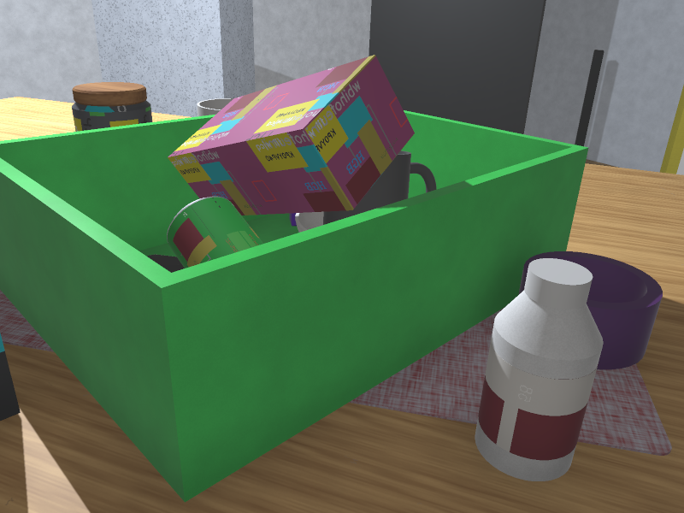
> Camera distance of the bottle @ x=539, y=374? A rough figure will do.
275 mm
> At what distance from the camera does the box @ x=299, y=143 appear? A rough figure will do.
358 mm
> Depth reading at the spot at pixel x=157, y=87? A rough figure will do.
2669 mm
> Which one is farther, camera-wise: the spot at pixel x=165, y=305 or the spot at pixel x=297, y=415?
the spot at pixel x=297, y=415
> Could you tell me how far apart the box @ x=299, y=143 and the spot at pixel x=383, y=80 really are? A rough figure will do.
84 mm
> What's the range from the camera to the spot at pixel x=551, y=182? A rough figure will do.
459 mm
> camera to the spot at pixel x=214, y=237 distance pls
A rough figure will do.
367 mm
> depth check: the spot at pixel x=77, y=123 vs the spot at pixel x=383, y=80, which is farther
the spot at pixel x=77, y=123
